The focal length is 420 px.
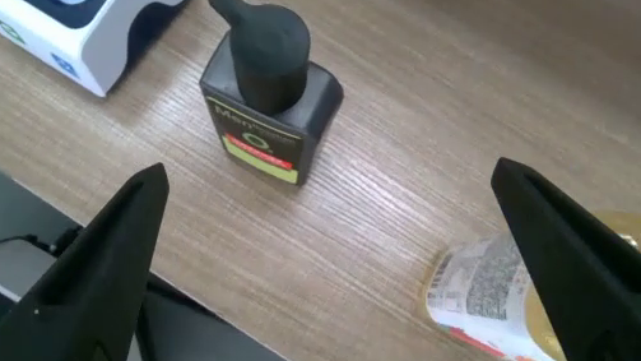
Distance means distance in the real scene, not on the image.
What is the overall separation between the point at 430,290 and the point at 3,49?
1.113 feet

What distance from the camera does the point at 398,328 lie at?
10.61 inches

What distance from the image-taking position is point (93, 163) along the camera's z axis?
27.5cm

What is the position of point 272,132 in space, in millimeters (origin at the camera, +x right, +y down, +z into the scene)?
(-23, -23, 201)

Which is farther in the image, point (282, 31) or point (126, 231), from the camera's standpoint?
point (282, 31)

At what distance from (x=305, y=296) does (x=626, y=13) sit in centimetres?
31.8

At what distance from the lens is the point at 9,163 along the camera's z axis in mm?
269

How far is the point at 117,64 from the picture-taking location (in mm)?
273

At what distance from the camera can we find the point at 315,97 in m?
0.194

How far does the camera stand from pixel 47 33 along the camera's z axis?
0.783 feet

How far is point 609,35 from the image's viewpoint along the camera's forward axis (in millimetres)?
325

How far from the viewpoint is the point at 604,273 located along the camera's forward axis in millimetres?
82

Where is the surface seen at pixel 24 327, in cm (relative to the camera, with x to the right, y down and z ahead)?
(-5.0, 2.5, 6.6)

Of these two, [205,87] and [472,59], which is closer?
[205,87]

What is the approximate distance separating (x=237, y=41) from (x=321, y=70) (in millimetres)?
51

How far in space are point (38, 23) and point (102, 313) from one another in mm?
236

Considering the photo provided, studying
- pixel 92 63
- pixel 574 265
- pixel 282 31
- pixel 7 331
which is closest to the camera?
pixel 7 331

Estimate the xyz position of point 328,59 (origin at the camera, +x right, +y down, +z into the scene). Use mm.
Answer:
(6, -89, 309)

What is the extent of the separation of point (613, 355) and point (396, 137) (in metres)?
0.232

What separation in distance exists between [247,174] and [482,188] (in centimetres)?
16.4

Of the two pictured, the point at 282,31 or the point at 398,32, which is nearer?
the point at 282,31

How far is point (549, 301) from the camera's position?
0.326ft

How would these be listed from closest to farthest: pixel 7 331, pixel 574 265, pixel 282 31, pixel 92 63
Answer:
pixel 7 331
pixel 574 265
pixel 282 31
pixel 92 63
